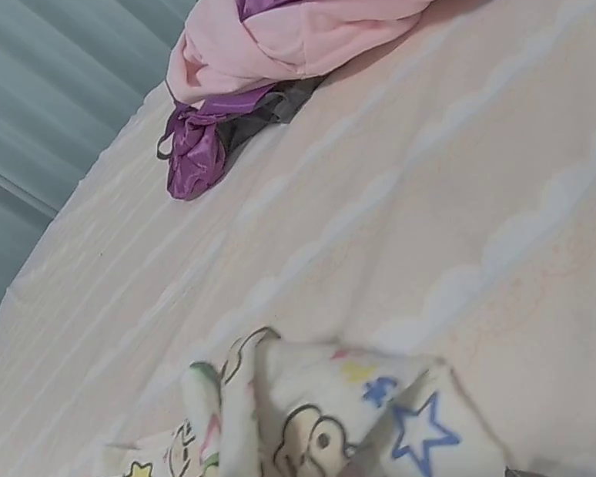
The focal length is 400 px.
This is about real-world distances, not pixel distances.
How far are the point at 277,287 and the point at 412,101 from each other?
5.16 inches

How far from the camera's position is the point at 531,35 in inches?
7.34

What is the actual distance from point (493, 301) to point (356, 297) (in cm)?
6.0

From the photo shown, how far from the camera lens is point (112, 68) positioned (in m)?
1.335

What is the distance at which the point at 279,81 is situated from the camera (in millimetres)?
315

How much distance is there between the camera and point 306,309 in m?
0.186

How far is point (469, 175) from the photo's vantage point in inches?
6.48

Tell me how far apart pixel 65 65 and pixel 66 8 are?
20.2 centimetres

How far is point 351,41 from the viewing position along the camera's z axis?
0.269 m

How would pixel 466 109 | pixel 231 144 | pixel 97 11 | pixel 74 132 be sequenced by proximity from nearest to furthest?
1. pixel 466 109
2. pixel 231 144
3. pixel 97 11
4. pixel 74 132

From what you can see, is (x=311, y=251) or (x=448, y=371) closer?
(x=448, y=371)

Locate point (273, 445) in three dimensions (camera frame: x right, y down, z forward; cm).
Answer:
(-0.9, 7.4, 13.1)

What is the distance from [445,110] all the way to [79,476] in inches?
13.55

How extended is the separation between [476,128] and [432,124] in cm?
2.8

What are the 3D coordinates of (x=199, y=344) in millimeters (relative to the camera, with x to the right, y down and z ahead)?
(-58, 62, 227)

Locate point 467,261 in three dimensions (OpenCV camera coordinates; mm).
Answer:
(63, 8, 142)

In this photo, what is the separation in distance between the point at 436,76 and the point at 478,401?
184 mm

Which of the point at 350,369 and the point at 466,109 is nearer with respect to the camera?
the point at 350,369

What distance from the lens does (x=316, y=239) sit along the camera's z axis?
0.687ft

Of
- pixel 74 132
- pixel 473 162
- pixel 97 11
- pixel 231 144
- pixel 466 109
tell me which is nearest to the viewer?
pixel 473 162

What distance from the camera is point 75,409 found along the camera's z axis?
1.009ft

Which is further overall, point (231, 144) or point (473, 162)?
point (231, 144)

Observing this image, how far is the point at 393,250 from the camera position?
6.69 inches
